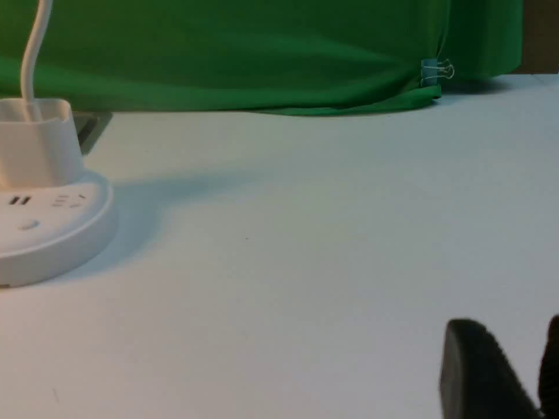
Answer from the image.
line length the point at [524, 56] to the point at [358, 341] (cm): 56
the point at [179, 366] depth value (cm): 31
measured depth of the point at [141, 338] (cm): 33
